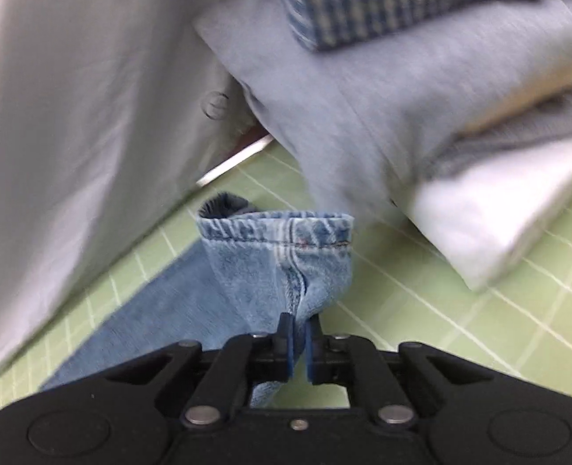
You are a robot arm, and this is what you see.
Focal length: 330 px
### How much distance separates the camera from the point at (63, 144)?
Roughly 24.1 cm.

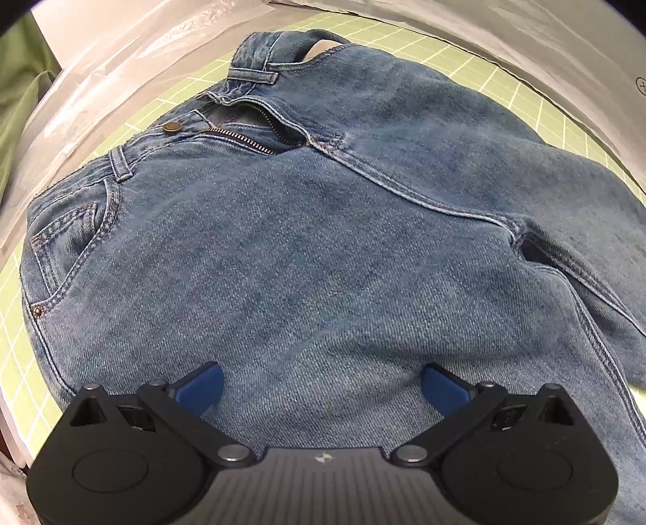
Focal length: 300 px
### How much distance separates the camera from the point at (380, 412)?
Roughly 12.4 cm.

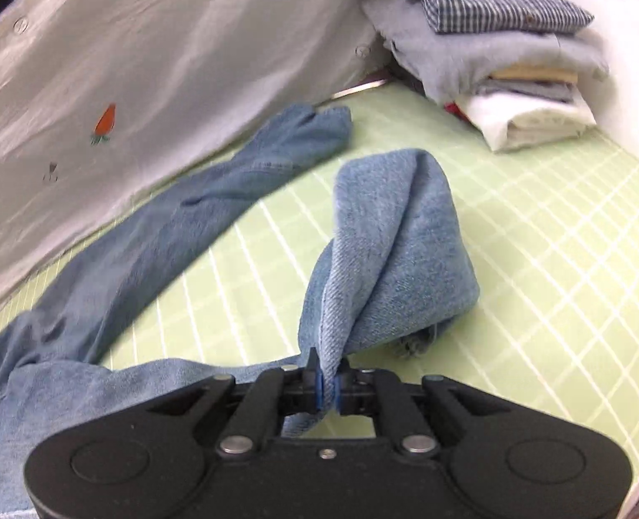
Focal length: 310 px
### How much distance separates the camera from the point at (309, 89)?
Roughly 46.0 cm.

